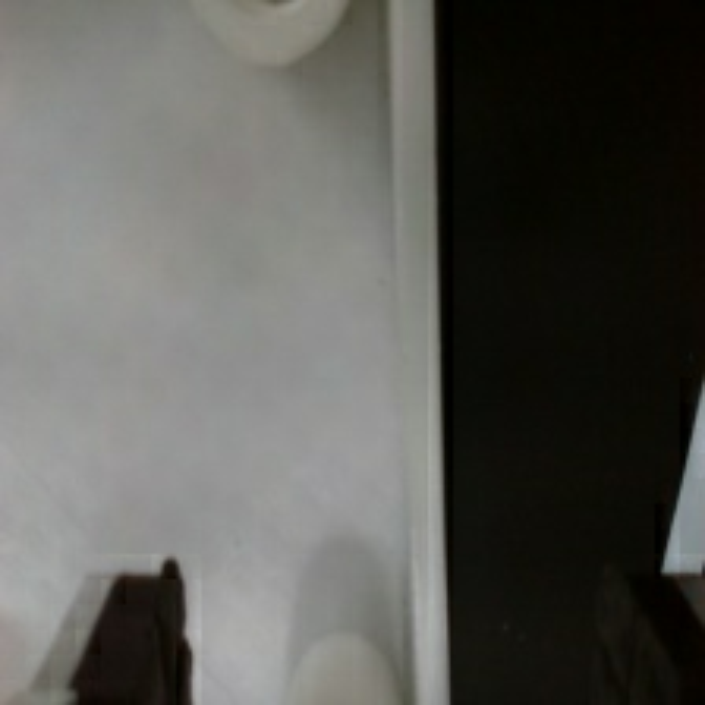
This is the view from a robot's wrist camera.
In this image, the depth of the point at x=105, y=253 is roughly 11.7 centimeters.
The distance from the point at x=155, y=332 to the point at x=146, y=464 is 2.0 centimeters.
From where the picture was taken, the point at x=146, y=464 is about 12.7 centimeters away.
